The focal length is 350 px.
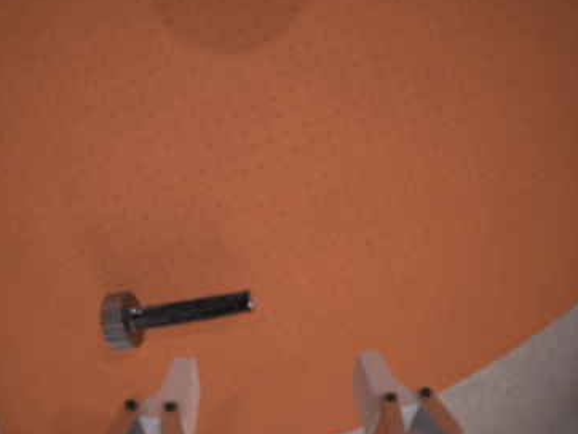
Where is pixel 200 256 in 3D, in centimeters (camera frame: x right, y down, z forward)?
(-5.6, 2.5, 21.5)

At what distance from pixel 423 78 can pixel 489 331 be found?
236mm

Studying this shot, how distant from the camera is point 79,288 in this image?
0.687ft

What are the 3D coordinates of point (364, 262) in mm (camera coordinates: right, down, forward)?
(52, 31, 234)

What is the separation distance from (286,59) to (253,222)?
3.91 inches

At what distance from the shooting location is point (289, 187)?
0.683 ft

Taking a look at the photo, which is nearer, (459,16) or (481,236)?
(459,16)

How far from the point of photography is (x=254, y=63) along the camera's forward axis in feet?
0.593

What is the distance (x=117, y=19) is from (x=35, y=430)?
40.5 cm

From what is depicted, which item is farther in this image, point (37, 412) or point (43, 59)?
point (37, 412)

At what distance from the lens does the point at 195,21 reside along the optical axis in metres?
0.168

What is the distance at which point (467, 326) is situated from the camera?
0.274 meters

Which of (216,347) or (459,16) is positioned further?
(216,347)

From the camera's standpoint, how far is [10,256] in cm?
19.3

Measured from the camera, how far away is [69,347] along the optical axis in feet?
0.737

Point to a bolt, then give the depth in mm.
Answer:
(133, 319), 196 mm

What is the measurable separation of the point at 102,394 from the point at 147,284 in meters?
0.133

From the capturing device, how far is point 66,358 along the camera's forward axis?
22.8 centimetres
